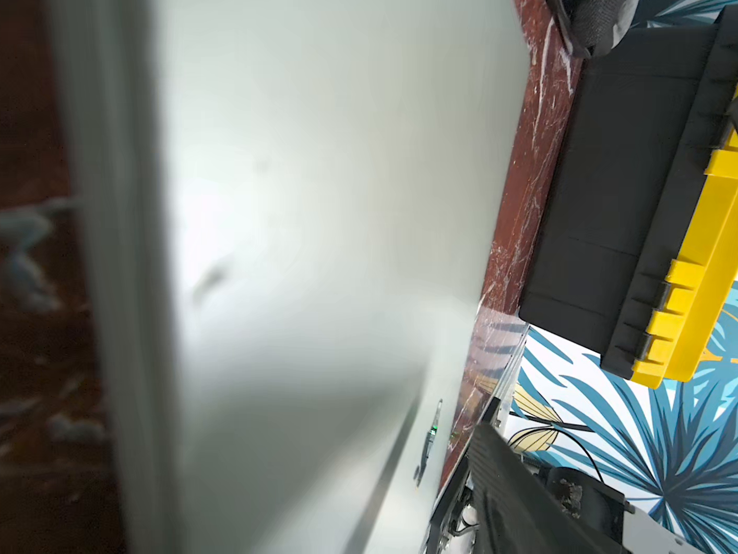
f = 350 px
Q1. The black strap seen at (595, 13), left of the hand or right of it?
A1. right

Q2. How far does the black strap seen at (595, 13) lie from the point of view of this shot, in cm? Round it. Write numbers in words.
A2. twenty centimetres

